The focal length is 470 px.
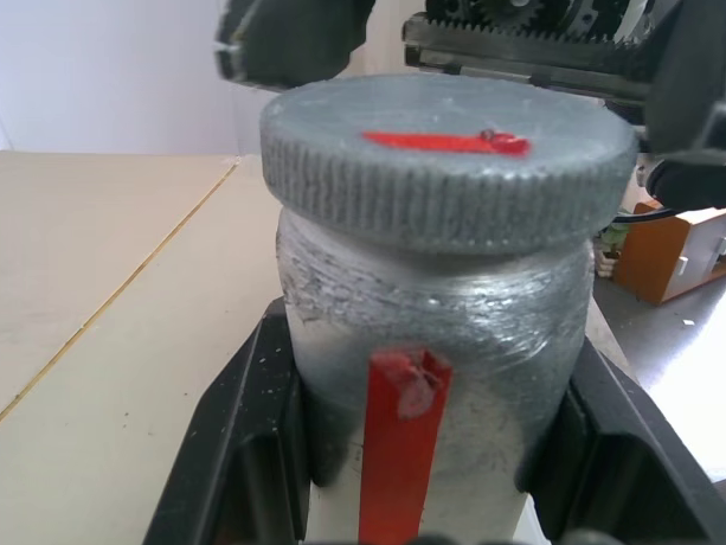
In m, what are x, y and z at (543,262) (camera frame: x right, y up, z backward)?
(0.021, 0.001, -0.054)

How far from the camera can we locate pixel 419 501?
0.213ft

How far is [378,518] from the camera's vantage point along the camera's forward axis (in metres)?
0.068

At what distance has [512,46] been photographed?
4.25 inches

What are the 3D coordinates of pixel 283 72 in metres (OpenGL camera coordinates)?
(-0.013, 0.033, -0.077)

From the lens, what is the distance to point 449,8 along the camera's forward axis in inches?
4.33

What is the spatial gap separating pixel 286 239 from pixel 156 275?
1.184ft

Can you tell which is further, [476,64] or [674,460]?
[476,64]

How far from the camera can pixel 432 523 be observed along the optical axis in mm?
69

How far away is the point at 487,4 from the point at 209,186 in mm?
485

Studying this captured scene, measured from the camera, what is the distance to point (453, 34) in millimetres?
111

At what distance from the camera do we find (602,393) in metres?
0.063

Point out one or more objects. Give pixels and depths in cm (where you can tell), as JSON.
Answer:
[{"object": "orange crate", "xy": [675, 252]}, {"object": "jar", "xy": [432, 307], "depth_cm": 5.3}]

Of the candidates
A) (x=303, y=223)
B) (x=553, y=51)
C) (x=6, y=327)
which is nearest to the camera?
(x=303, y=223)

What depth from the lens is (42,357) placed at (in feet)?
0.991

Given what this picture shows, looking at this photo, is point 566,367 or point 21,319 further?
point 21,319

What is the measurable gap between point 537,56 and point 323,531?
109 millimetres

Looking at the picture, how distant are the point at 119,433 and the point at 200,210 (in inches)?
11.22
